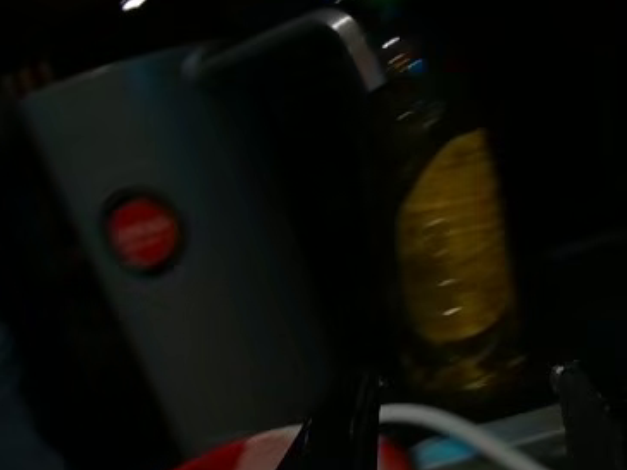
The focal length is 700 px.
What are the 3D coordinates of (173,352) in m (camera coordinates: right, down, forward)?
(-0.078, 0.067, 0.404)

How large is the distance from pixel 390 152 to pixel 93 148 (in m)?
0.169

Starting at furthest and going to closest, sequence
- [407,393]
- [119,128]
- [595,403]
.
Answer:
1. [407,393]
2. [119,128]
3. [595,403]

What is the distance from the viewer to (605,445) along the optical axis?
81 mm

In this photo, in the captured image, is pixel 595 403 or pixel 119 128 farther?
pixel 119 128

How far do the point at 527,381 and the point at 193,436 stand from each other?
0.716 feet

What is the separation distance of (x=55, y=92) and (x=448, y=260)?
246 millimetres

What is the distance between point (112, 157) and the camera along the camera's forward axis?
37.7 centimetres

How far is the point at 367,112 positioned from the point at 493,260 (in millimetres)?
126

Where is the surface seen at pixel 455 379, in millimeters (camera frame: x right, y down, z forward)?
(97, 98, 463)

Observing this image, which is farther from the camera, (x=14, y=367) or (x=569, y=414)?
(x=14, y=367)

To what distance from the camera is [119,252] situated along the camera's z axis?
0.389m

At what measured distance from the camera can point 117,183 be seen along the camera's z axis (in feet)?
1.244

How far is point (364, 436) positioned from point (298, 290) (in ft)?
1.092

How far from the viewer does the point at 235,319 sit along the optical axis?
39.7 centimetres

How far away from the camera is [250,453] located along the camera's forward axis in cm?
32.7

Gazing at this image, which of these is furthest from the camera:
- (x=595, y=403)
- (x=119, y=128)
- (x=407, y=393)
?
(x=407, y=393)

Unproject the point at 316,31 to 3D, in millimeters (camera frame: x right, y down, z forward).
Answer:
(2, -86, 310)

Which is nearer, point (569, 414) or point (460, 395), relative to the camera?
point (569, 414)

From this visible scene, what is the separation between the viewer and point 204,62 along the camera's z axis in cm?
36.7

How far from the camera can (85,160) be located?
38.2 cm

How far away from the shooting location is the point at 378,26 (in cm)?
41.9

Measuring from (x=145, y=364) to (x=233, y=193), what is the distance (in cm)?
11.7
